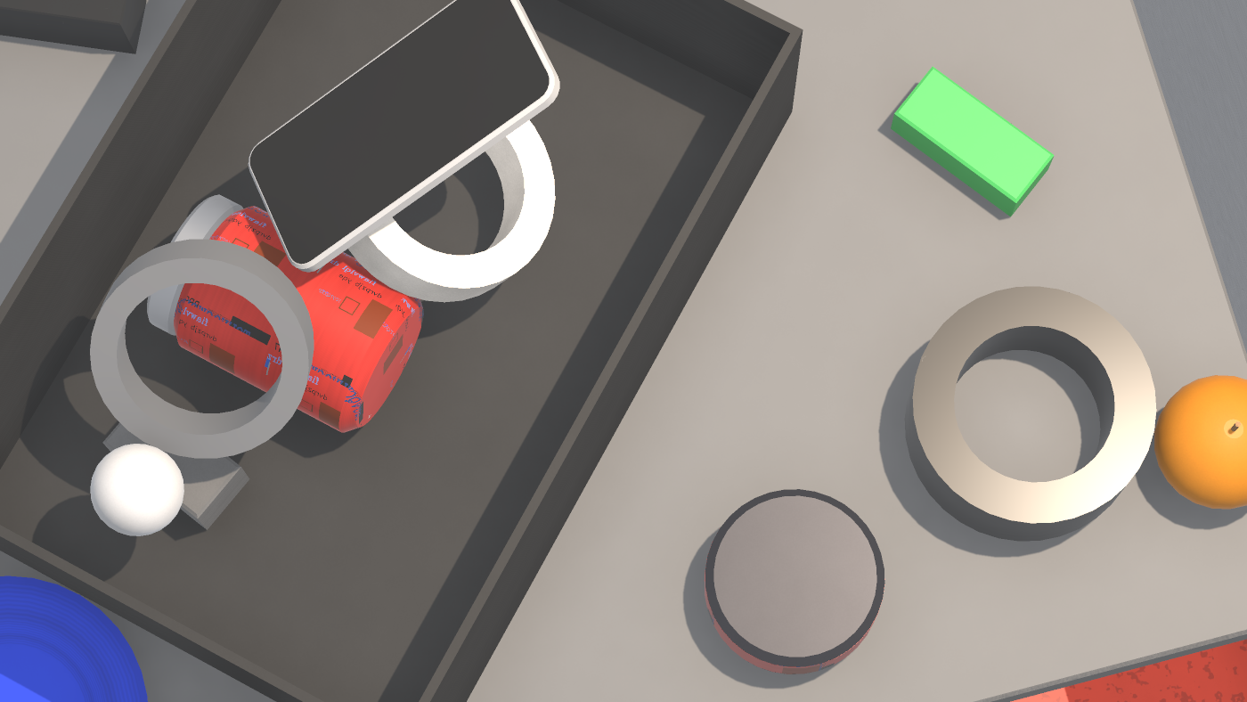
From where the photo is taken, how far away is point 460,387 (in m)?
1.448

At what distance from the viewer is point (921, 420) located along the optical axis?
4.577ft

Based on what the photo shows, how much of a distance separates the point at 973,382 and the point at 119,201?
42.3cm

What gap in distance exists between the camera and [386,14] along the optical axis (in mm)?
1495

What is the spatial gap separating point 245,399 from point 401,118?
181 millimetres

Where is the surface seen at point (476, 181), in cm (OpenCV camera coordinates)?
(-7.4, -8.5, 147.3)

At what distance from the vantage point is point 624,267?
146.2 centimetres

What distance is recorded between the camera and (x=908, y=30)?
4.896ft

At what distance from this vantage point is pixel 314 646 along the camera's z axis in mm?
1419

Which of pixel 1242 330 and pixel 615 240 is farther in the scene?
pixel 1242 330

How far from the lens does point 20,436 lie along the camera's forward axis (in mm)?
1445

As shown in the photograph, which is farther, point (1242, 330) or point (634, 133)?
point (1242, 330)

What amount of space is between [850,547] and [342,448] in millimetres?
253

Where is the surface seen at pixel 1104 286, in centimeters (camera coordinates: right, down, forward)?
(23.8, -3.2, 145.9)

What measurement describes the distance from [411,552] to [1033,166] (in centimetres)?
35.8

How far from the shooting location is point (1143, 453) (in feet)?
4.560

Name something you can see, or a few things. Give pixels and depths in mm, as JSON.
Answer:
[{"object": "block", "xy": [971, 141], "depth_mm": 1450}]
